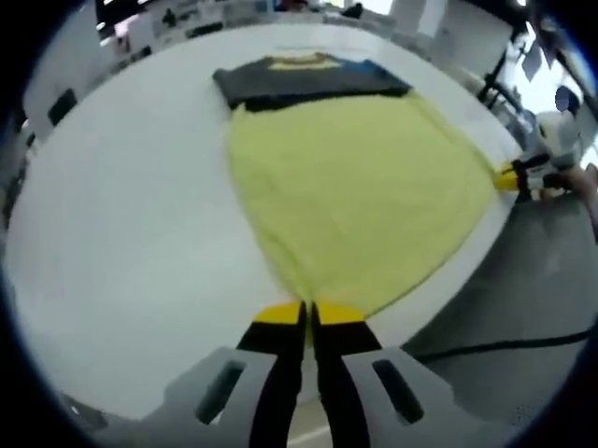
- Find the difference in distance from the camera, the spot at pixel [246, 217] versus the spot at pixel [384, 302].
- Around 2.1 cm
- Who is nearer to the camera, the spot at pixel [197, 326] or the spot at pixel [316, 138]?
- The spot at pixel [197, 326]
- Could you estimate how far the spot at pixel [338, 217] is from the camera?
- Around 15.0 cm
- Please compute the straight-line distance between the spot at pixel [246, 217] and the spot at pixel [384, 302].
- Around 11.9 cm
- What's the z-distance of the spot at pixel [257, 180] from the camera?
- Around 15.8 cm
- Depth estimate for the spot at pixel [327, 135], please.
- Around 19.4 cm
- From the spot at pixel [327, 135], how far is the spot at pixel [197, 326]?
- Around 20.5 cm
